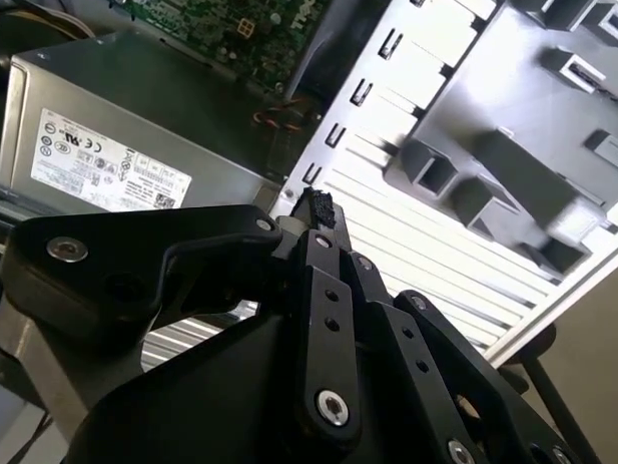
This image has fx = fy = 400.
Query: Looking at this photo, what's the depth of pixel <606, 407>? Roughly is fine.
Result: About 6 ft from the camera.
Query: Less than 0.46 ft between the lens and pixel <324, 432>?
Result: Yep.
Query: Give the depth of pixel <571, 434> relative to the camera. Roughly is fine.
Result: About 4 ft.
Query: Which one is closer up, pixel <139, 116> or pixel <597, 431>?
Result: I'd say pixel <139, 116>.
Query: Depth reading at pixel <612, 453>? Roughly is fine.
Result: It's about 7 ft away.
